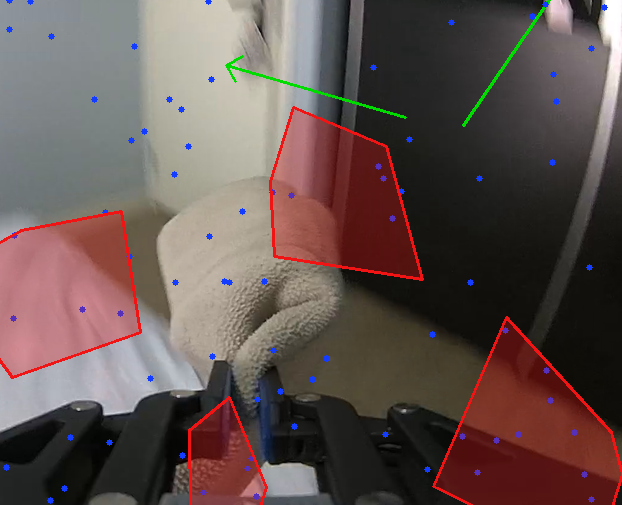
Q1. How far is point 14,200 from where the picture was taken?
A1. approximately 1.48m

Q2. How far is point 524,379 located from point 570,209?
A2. approximately 0.55m

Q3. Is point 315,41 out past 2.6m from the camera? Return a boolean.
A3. false

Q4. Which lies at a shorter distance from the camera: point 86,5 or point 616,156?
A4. point 616,156

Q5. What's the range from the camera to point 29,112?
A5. approximately 1.41m

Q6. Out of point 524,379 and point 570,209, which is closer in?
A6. point 570,209

